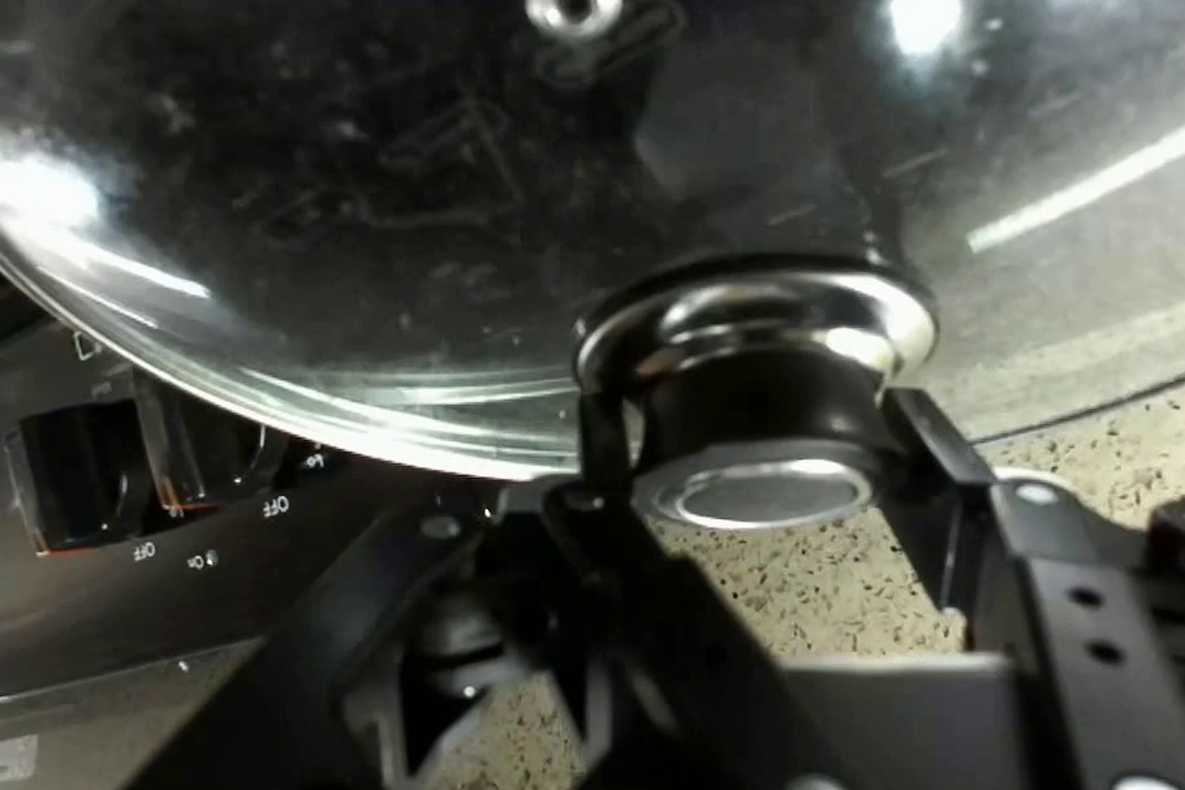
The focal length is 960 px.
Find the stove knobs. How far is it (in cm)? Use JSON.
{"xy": [78, 479], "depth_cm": 33.8}
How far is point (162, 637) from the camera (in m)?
0.368
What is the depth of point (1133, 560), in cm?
12.2
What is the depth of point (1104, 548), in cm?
11.9
